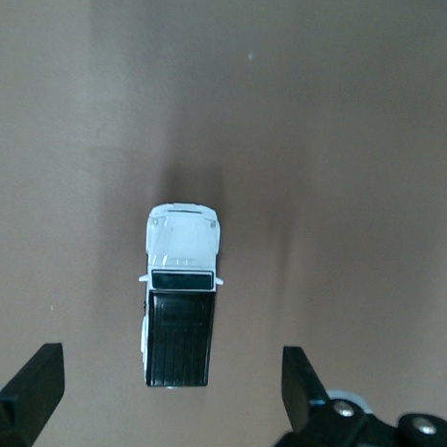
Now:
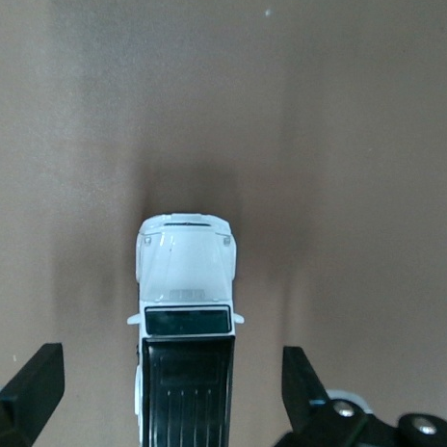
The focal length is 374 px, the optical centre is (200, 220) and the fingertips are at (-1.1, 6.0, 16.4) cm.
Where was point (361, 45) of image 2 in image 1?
[322, 82]
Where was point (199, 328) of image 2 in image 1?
[190, 286]
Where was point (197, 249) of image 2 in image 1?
[190, 229]
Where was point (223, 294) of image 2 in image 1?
[209, 263]
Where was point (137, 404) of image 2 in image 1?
[143, 342]
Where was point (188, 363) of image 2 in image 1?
[181, 309]
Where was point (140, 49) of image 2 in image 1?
[154, 81]
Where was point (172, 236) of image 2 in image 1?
[173, 219]
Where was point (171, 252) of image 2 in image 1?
[172, 231]
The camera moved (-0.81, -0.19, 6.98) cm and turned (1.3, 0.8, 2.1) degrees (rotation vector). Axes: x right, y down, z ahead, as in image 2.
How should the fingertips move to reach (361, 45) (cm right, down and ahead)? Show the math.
Match in image 1: (322, 82)
Lens distortion: small
Without the rotation = (322, 82) rotated by (-1.3, -0.8, -2.1) degrees = (310, 88)
Disparity in x = 310 - 361 = -51 px
Pixels from centre = 310 - 200 = 110 px
Depth = (focal length * move right - pixels from centre * move ahead) / disparity = (374 * (-0.81) - 110 * 6.98) / (-51) = (-302.94 - 767.8) / (-51) = -1070.74 / (-51) = 21.0 cm
Right of the camera = (x - centre x) * depth / focal length = (361 - 200) * 21.0 / 374 = 9.0 cm
Down from the camera = (y - centre y) * depth / focal length = (45 - 220) * 21.0 / 374 = -9.8 cm
From the fingertips = (right, down, depth) - fingertips = (9.0, -9.8, 21.0) - (-1.1, 6.0, 16.4) = (10.1, -15.8, 4.6) cm
Is that point where the fingertips would close? no
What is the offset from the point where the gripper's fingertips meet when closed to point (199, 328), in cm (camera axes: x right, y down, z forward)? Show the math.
Match in image 1: (190, 286)
Lens distortion: small
Without the rotation = (190, 286) rotated by (-1.3, -0.8, -2.1) degrees = (187, 295)
Disparity in y = 295 - 328 = -33 px
Pixels from centre = 295 - 220 = 75 px
Depth = (focal length * move down - pixels from centre * move ahead) / disparity = (374 * (-0.19) - 75 * 6.98) / (-33) = (-71.06 - 523.5) / (-33) = -594.56 / (-33) = 18.0 cm
Right of the camera = (x - centre x) * depth / focal length = (199 - 200) * 18.0 / 374 = 0.0 cm
Down from the camera = (y - centre y) * depth / focal length = (328 - 220) * 18.0 / 374 = 5.2 cm
From the fingertips = (right, down, depth) - fingertips = (0.0, 5.2, 18.0) - (-1.1, 6.0, 16.4) = (1.1, -0.8, 1.6) cm
Is that point where the fingertips would close? no
